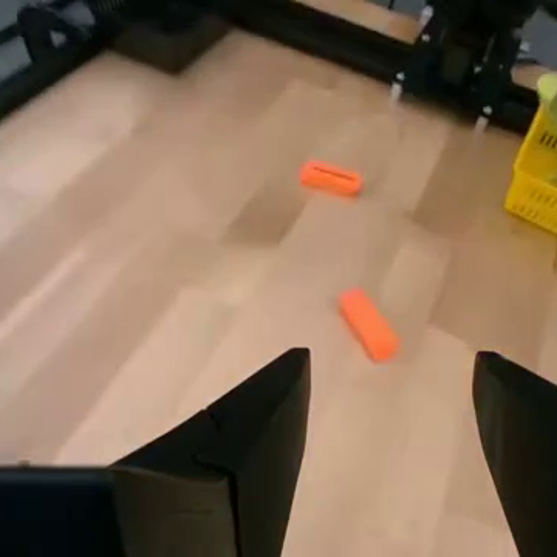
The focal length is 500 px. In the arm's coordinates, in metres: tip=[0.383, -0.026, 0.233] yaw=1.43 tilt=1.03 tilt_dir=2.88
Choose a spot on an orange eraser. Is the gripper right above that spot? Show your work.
Orange eraser: pixel (372, 327)
Where the gripper would land: below the image
Error right in the image ≈ 0.057 m
Error up in the image ≈ 0.164 m
Image right, in the arm's axes = (cos(yaw), sin(yaw)) = (cos(1.43), sin(1.43)) = (0.140, 0.990)
Image up, in the arm's axes = (-sin(yaw), cos(yaw)) = (-0.990, 0.140)
Move = error right × image right + error up × image up = 0.057 × (0.140, 0.990) + 0.164 × (-0.990, 0.140) = (-0.154, 0.079) m
Target = tip + move = (0.383, -0.026) + (-0.154, 0.079) = (0.229, 0.053) m
Length of the move = √((-0.154)² + 0.079²) = 0.173 m
Lined up (within 0.02 m)? 0.173 ≥ 0.02, so no
